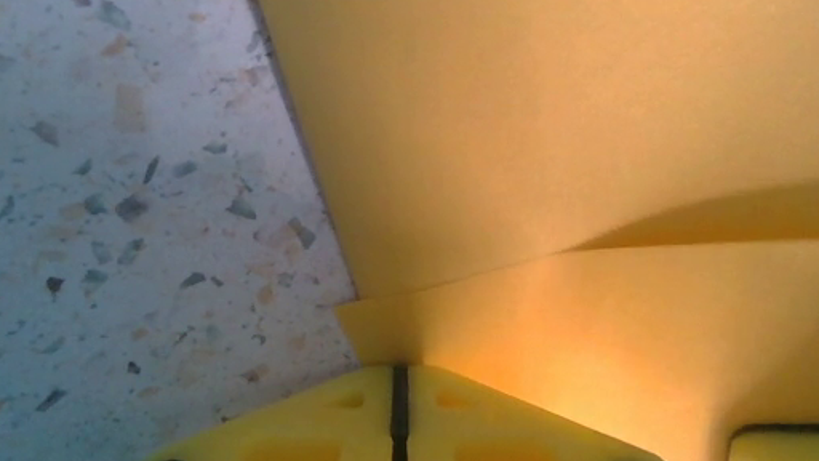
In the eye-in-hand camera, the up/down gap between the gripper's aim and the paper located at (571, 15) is 2.2 inches up.
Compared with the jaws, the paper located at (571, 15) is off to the right.
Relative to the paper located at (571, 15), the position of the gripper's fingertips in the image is lower.
